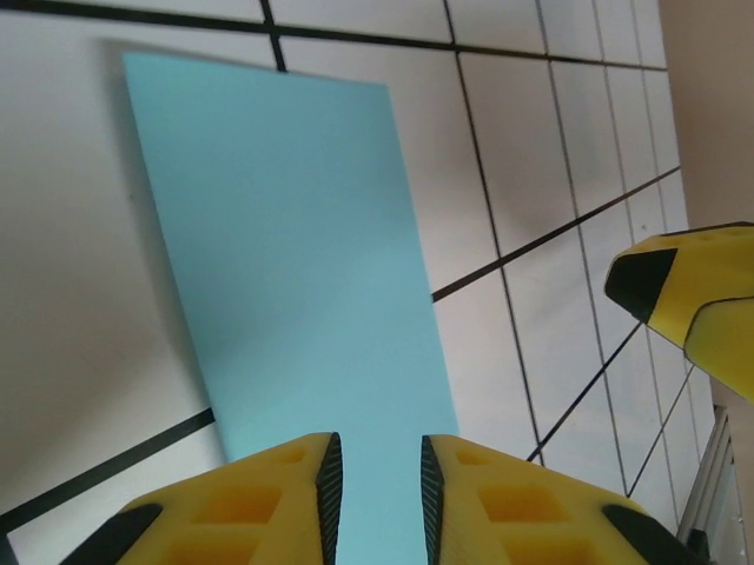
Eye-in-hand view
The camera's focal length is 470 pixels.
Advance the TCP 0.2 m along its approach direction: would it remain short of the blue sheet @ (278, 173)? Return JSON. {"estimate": false}
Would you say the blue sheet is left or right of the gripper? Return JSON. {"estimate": "left"}
